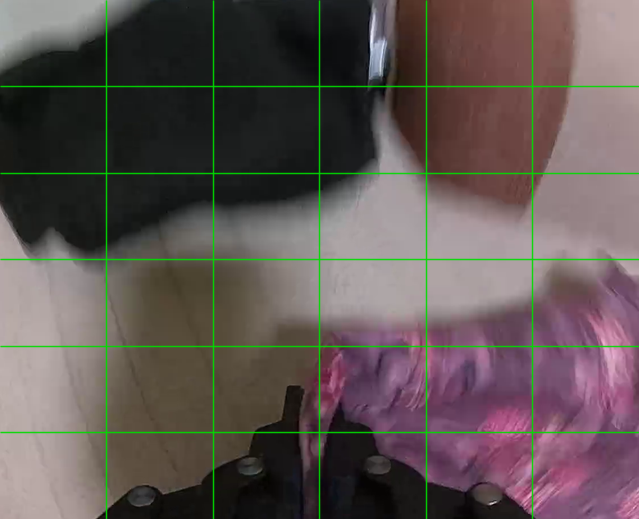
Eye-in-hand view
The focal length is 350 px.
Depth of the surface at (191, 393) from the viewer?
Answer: 0.136 m
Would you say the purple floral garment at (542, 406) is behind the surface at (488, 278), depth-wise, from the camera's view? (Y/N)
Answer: N
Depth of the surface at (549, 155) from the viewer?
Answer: 0.190 m
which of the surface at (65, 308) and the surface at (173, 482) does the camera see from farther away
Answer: The surface at (65, 308)
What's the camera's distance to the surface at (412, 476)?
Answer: 0.068 m
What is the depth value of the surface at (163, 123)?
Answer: 0.152 m
